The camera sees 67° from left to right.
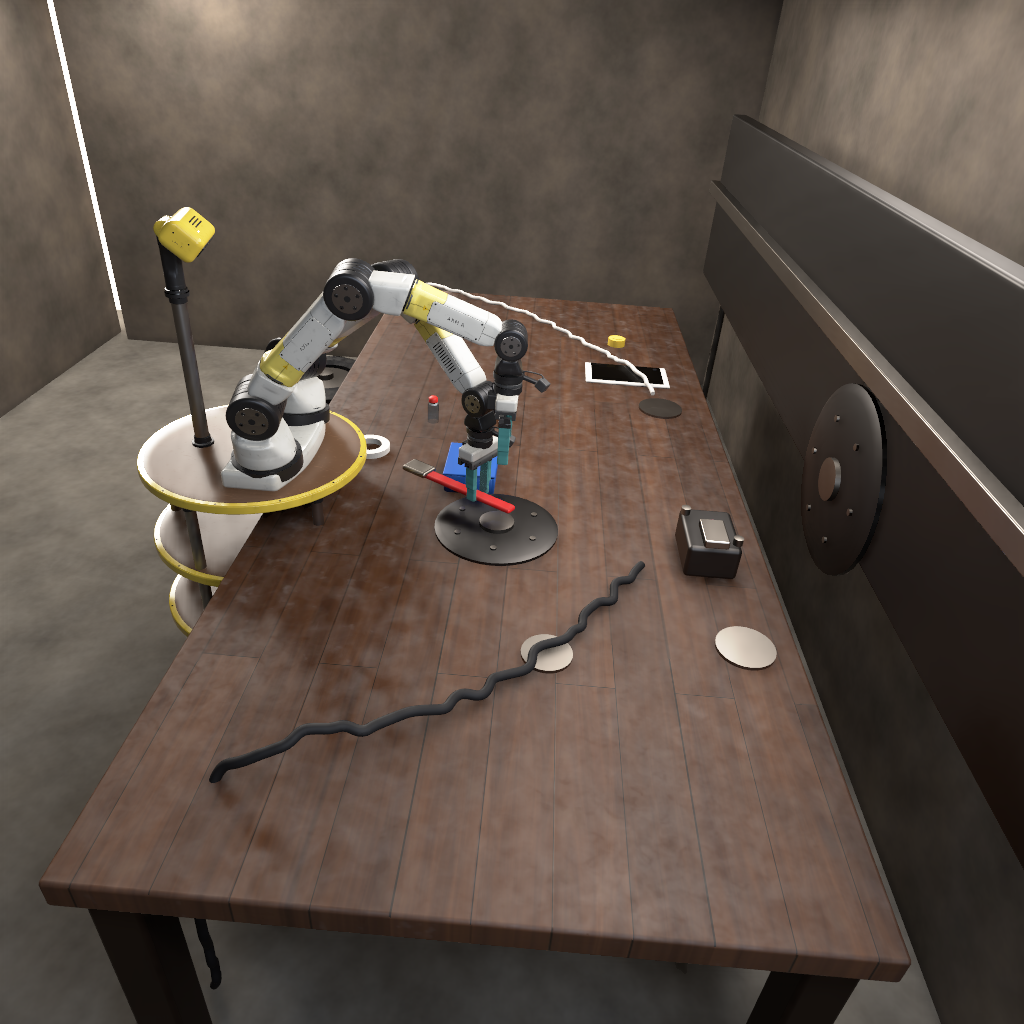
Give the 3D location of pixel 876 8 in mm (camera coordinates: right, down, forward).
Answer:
(1249, -1725, 2634)

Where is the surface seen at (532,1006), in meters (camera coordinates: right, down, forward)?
(0.047, 1.134, 1.763)

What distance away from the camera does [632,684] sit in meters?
1.56

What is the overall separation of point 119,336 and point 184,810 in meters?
4.52

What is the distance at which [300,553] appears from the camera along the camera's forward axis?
1.86 meters

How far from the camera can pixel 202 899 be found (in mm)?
1140

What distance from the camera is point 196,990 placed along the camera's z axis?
150.8cm

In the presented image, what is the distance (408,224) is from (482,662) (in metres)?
3.52

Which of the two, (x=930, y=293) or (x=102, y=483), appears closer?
(x=930, y=293)

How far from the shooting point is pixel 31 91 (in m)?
3.99

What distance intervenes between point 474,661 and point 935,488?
3.037ft

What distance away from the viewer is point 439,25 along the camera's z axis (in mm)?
3909

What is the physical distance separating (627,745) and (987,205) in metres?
1.57

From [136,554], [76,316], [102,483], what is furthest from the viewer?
[76,316]

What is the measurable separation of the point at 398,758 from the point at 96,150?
14.467ft

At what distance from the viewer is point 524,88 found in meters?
4.04

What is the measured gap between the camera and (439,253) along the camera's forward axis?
4.53 m

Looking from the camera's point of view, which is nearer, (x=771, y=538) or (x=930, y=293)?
(x=930, y=293)

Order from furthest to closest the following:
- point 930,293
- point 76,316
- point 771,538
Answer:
1. point 76,316
2. point 771,538
3. point 930,293

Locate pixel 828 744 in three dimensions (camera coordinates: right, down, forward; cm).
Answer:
(60.0, 44.1, 145.7)

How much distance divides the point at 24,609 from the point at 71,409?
1693 millimetres

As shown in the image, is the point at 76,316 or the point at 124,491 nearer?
the point at 124,491

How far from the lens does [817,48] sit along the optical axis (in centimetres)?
321.0
